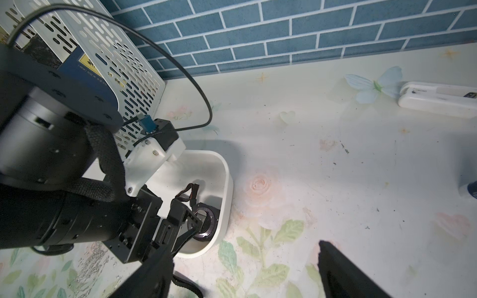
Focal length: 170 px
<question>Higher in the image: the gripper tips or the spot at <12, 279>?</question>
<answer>the gripper tips</answer>
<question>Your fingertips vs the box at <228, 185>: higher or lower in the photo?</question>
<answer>lower</answer>
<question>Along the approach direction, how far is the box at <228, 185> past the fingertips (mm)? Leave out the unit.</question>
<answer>172</answer>
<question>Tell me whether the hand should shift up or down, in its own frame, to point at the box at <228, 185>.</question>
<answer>down</answer>
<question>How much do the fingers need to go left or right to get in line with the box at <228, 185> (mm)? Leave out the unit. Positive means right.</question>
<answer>-23</answer>
